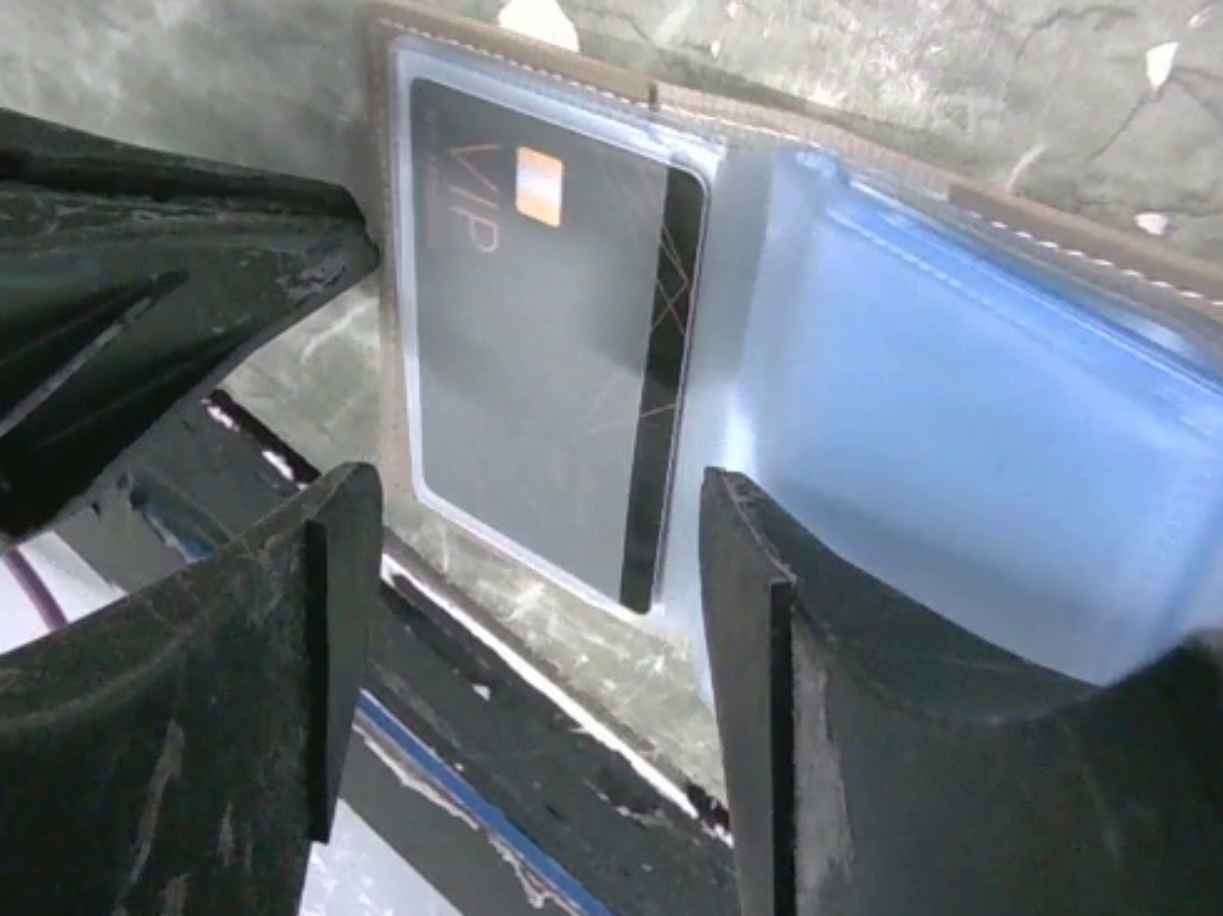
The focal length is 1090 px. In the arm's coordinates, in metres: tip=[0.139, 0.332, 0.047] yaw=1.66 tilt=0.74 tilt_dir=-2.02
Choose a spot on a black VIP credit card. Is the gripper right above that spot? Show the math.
Black VIP credit card: at (550, 245)
Where the gripper would land: (671, 398)
Gap right in the image ≈ -0.023 m
Gap up in the image ≈ 0.020 m
Image right, in the arm's axes = (cos(yaw), sin(yaw)) = (cos(1.66), sin(1.66)) = (-0.089, 0.996)
Image up, in the arm's axes = (-sin(yaw), cos(yaw)) = (-0.996, -0.089)
Move = gap right × image right + gap up × image up = -0.023 × (-0.089, 0.996) + 0.020 × (-0.996, -0.089) = (-0.018, -0.025) m
Goal = tip + move = (0.139, 0.332) + (-0.018, -0.025) = (0.121, 0.307) m
Length of the move = √((-0.018)² + (-0.025)²) = 0.031 m
Lined up (within 0.02 m)? 0.031 ≥ 0.02, so no
